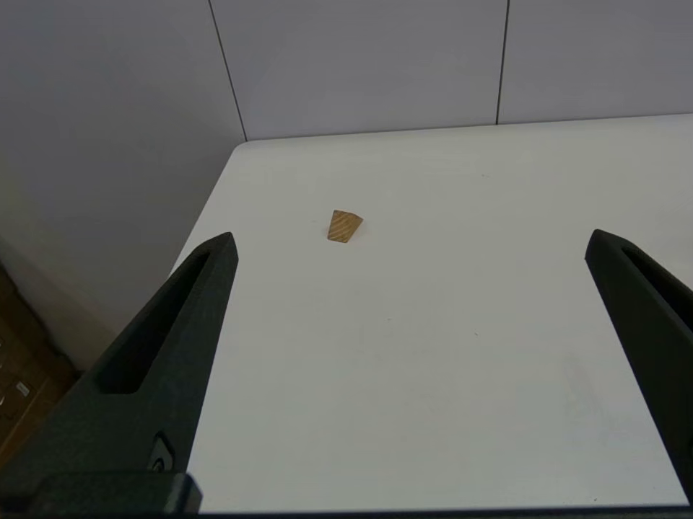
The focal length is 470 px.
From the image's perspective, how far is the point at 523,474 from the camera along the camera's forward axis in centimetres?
30.6

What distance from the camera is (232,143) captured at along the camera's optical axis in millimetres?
777

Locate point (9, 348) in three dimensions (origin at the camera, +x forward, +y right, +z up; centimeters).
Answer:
(106.8, -73.1, -19.5)

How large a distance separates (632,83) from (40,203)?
1.023m

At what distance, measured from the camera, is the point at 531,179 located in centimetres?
58.5

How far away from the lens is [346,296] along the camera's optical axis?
1.508 feet

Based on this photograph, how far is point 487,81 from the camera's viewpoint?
26.50 inches

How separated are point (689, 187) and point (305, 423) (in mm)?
532

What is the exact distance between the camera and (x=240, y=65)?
692 mm

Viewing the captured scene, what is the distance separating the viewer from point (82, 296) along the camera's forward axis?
1.063 metres

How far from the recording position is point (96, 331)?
114.5 centimetres

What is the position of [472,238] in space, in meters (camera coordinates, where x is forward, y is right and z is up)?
(0.507, 0.140, 0.023)

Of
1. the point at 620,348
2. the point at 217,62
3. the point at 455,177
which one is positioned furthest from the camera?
the point at 217,62

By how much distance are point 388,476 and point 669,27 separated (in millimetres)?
688

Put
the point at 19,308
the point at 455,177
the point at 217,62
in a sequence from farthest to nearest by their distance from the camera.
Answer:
the point at 19,308 → the point at 217,62 → the point at 455,177

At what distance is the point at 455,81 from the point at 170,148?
1.546ft

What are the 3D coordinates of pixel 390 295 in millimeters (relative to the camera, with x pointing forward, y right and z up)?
(454, 44, -36)

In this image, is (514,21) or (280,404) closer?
(280,404)

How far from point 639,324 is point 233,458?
0.318 meters

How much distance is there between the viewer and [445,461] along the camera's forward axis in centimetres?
32.1

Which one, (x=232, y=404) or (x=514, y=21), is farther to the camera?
(x=514, y=21)

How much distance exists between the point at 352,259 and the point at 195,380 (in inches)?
16.25
